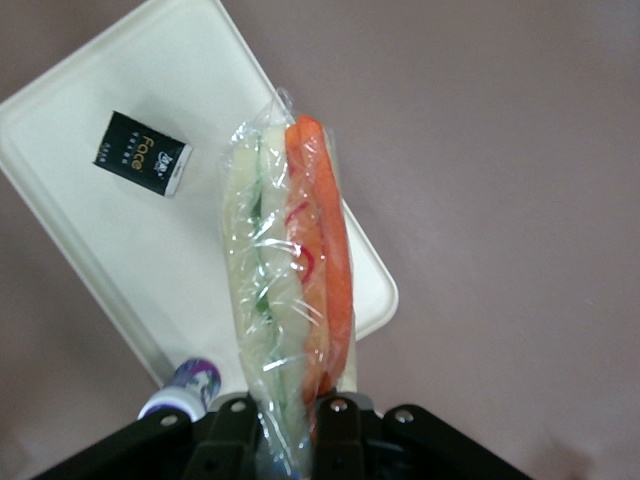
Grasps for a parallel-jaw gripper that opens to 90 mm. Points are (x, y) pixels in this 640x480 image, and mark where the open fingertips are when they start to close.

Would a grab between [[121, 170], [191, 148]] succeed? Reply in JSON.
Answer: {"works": false, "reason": "too_narrow"}

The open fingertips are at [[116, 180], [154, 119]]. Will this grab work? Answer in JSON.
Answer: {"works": true}

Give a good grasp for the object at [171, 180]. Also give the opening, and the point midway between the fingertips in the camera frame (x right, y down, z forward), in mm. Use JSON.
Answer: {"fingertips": [[135, 190], [163, 120]], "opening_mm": 75, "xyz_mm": [-172, -83, 376]}

